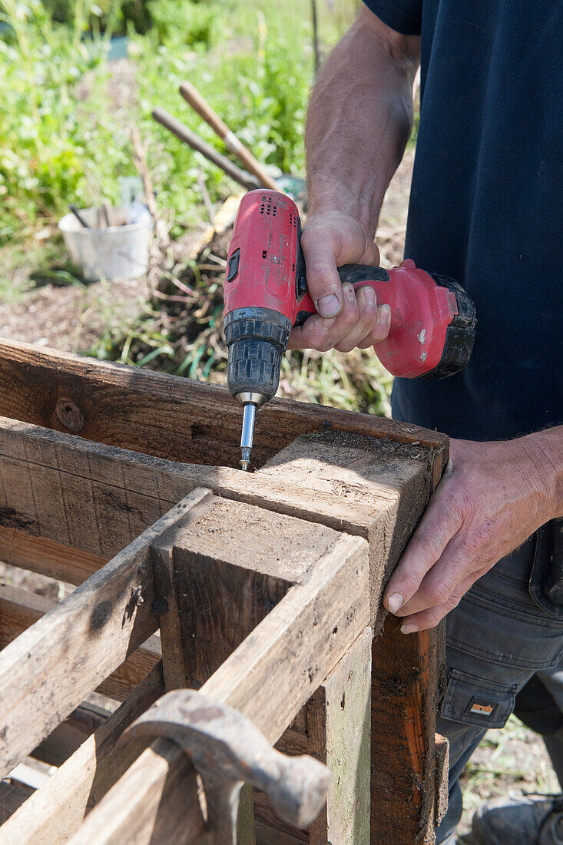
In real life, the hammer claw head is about 0.13 m long.
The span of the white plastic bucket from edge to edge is 0.24 m.
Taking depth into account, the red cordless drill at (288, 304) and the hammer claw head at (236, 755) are 0.51 m apart.
